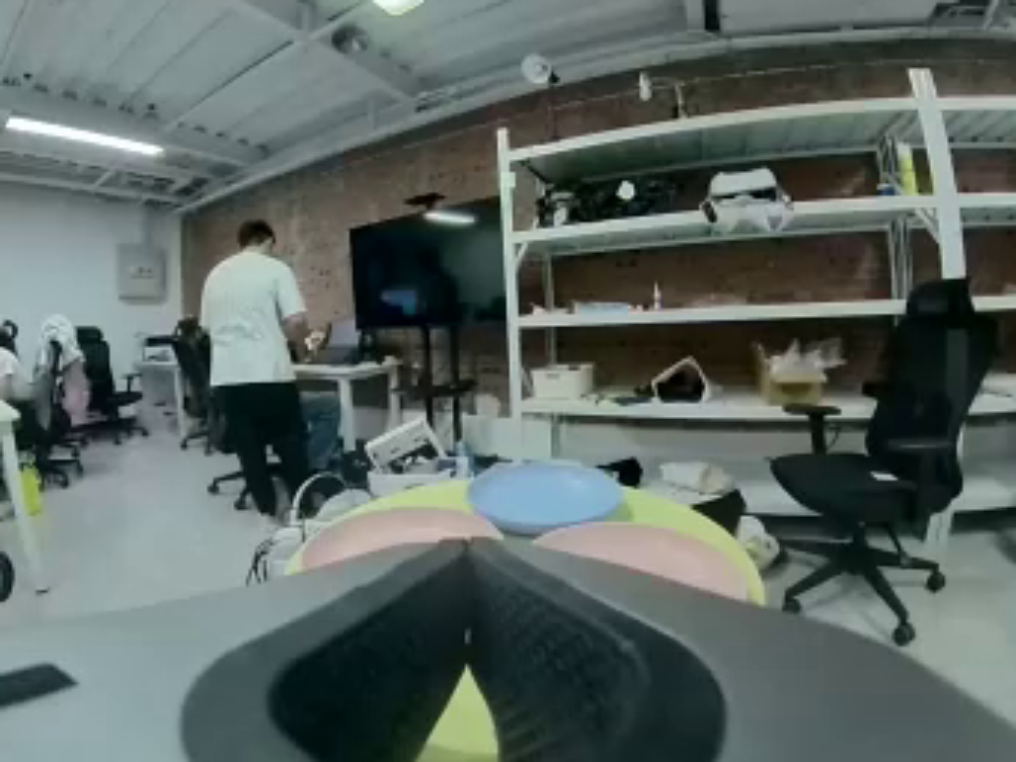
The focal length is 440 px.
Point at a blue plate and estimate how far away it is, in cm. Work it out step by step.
Location: (528, 496)
Opposite edges: (469, 499), (620, 499)
Span in pixels = 620 − 469 = 151 px
Real span ≈ 24.8 cm
Depth = focal length × real span ÷ span in pixels = 440 × 24.8 ÷ 151 = 72.3 cm
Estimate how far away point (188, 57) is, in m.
2.42
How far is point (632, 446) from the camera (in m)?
2.50
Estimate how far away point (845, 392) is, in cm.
168.4
